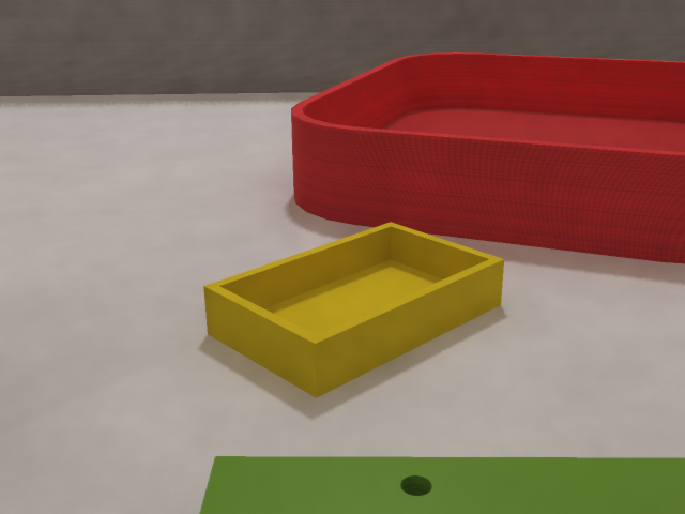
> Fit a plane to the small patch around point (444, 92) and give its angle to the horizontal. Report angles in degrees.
90 degrees
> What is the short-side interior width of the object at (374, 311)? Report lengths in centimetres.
7.3 cm
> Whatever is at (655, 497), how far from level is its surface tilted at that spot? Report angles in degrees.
0 degrees
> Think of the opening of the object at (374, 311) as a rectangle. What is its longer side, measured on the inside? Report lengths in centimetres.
12.5 cm
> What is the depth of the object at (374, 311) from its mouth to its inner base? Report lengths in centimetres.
2.2 cm
